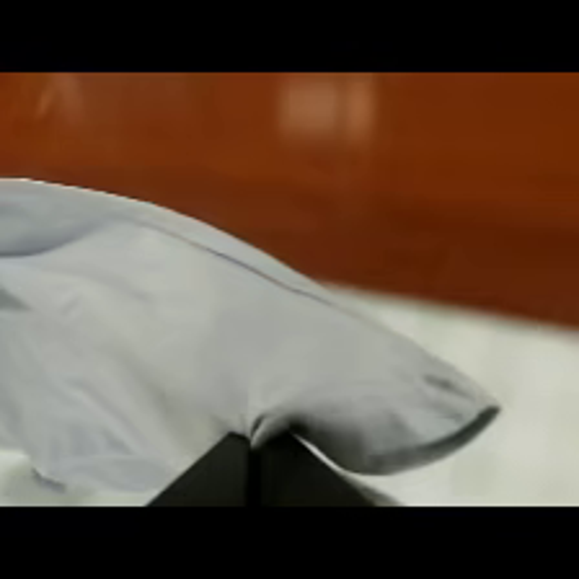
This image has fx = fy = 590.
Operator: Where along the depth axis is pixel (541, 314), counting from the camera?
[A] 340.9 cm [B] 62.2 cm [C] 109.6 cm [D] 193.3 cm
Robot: [B] 62.2 cm
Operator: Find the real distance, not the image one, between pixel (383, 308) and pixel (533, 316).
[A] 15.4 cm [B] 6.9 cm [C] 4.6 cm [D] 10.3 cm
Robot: [A] 15.4 cm
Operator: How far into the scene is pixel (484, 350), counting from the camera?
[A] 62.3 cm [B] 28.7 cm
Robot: [A] 62.3 cm
